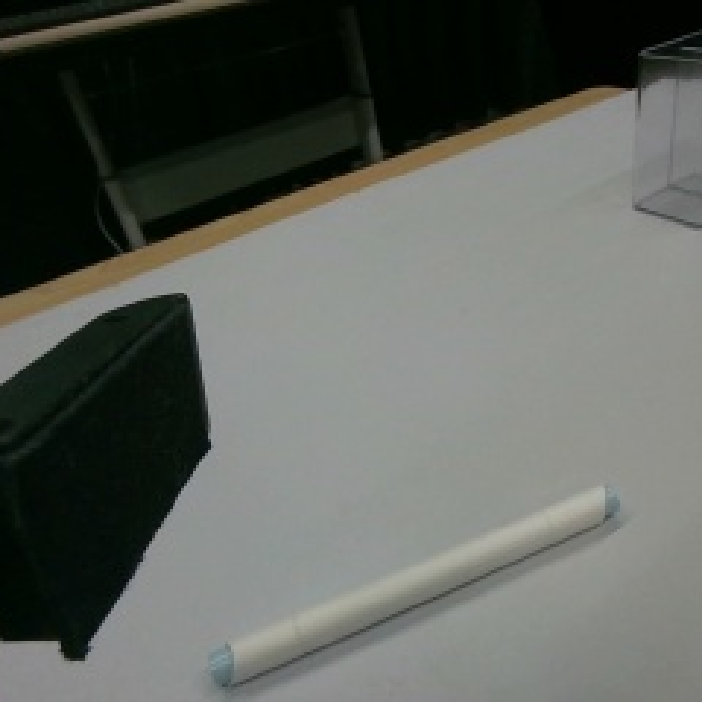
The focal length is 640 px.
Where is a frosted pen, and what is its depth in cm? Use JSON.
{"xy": [253, 653], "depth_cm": 19.8}
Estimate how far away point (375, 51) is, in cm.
233.0
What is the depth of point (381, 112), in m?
2.45
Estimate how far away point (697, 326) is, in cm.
32.4
